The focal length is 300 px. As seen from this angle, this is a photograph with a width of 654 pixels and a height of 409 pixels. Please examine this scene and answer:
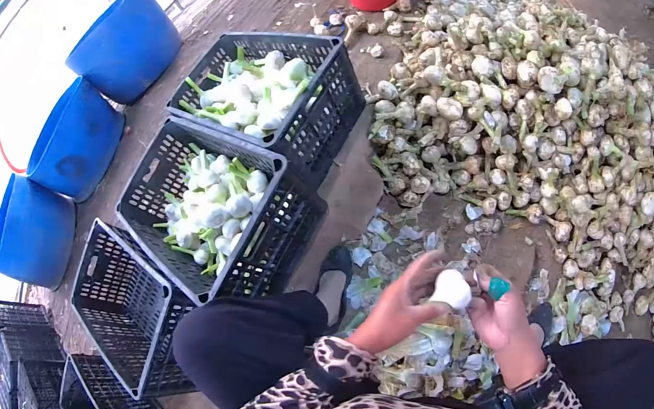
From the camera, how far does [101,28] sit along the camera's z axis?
85.8 cm

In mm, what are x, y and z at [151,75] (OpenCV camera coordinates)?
(-932, -675, 1257)

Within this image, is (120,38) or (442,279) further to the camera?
(120,38)

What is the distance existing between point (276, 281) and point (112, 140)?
1.070 meters

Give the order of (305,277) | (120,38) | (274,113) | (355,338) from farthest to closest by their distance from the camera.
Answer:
(120,38) > (305,277) > (274,113) > (355,338)

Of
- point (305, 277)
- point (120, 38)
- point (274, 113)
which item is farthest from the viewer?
point (120, 38)

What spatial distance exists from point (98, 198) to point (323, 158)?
103.5cm

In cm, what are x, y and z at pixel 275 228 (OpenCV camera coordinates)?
(-9.6, 4.4, 54.6)

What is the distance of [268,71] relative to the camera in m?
0.694

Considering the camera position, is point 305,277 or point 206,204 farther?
point 305,277

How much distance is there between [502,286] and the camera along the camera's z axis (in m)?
0.306

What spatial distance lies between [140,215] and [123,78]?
0.993 meters

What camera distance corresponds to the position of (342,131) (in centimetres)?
72.0

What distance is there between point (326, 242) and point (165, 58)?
1295mm

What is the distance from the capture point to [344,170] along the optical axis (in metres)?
0.719

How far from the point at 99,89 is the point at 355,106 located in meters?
1.320

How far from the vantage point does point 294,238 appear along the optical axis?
0.620m

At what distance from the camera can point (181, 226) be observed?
2.119ft

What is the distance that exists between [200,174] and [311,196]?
10.38 inches

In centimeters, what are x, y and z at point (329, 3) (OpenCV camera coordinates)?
(1.5, -81.2, 99.5)

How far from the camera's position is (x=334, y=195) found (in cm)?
72.4

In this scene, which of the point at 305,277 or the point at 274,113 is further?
the point at 305,277

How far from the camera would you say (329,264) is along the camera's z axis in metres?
0.733
